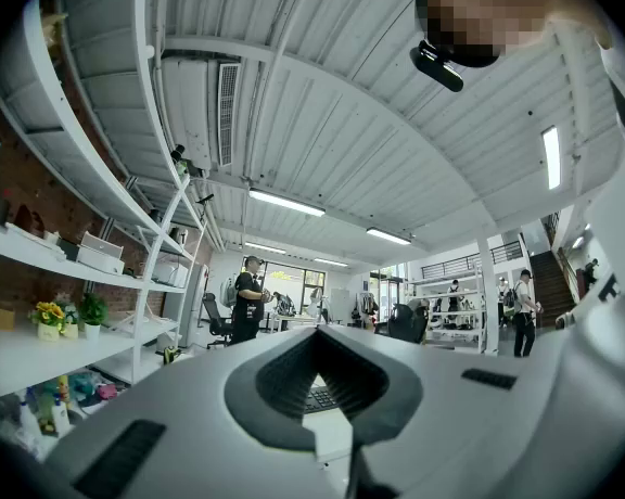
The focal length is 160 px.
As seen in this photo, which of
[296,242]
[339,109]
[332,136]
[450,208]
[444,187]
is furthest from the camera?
[296,242]

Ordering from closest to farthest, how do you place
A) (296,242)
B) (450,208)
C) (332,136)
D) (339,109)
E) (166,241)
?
(166,241), (339,109), (332,136), (450,208), (296,242)

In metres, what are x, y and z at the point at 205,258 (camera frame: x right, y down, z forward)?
(-3.139, 0.283, 4.348)

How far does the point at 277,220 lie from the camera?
146.03 inches

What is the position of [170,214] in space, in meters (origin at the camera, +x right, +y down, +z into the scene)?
(-1.165, -0.283, 1.092)

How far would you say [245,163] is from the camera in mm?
2152

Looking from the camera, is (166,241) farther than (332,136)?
No

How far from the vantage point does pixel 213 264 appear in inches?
190.42

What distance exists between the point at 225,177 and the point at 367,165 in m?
2.149

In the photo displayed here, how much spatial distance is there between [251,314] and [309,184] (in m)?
2.079

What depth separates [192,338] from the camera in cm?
237.4

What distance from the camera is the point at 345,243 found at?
15.059 feet

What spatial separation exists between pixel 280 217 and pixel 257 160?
1.563 m

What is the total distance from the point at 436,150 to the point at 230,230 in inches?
175.18

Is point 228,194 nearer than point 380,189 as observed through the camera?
No

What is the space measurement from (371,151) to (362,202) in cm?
108.8

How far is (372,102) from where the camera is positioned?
1093mm

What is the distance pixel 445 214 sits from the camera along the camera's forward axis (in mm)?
2678

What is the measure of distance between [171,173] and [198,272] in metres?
2.053

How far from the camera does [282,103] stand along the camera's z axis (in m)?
1.322

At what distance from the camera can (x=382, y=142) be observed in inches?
63.91

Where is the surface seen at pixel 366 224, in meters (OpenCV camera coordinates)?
(1.120, -0.532, 3.293)

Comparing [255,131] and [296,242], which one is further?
[296,242]
